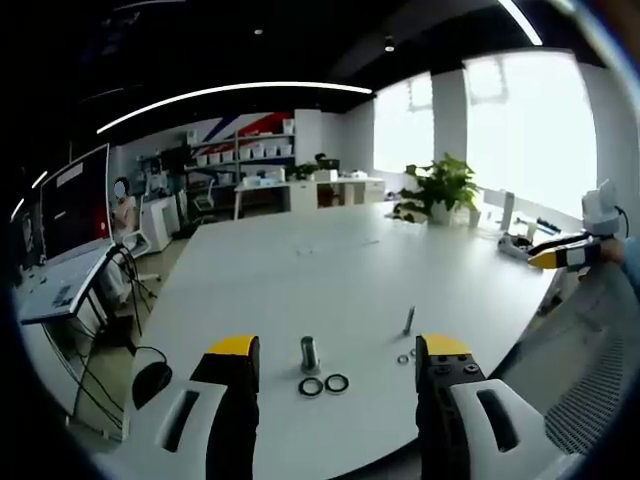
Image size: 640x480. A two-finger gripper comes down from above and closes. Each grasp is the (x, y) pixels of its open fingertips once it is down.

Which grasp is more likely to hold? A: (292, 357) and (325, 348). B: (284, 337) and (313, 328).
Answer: A

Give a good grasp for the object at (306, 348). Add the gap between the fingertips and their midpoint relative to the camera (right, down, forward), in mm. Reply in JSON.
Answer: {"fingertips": [[293, 357], [325, 351]], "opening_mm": 47, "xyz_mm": [-35, 156, 271]}

